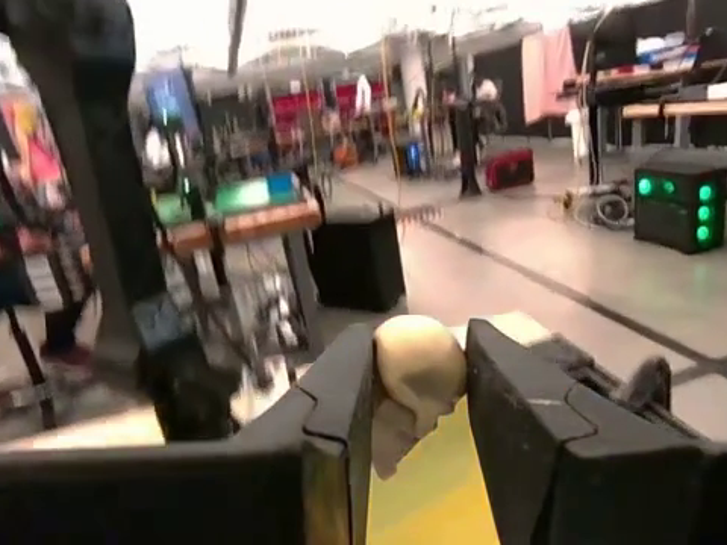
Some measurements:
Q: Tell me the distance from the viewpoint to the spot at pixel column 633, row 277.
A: 2.719 metres, roughly.
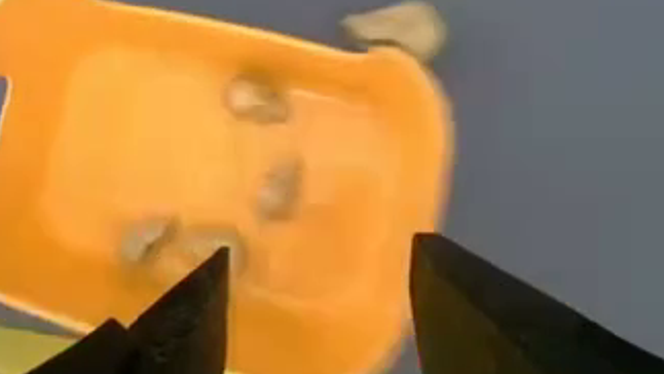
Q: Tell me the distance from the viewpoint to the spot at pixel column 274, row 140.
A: 0.251 metres, roughly.
